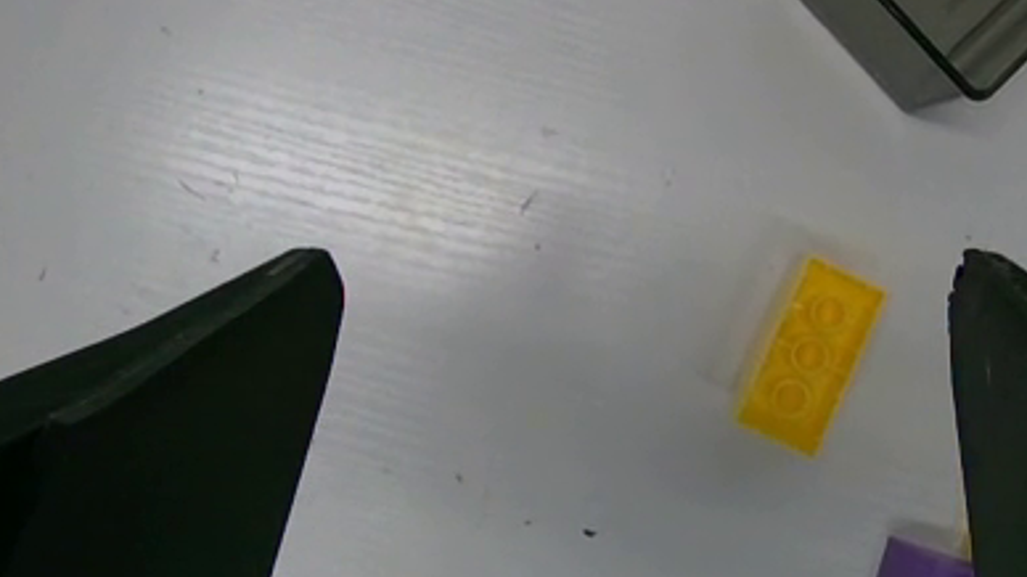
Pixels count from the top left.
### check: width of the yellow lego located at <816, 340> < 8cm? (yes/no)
Yes.

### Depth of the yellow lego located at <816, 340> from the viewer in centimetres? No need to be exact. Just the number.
35

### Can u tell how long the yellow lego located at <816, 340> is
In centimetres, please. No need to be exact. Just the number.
6

